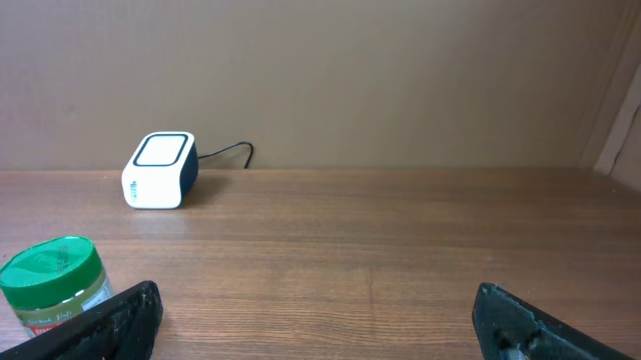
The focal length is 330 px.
* **camera-to-green-lidded jar distance:** 0.250 meters
* **required lateral move for the green-lidded jar:** Left
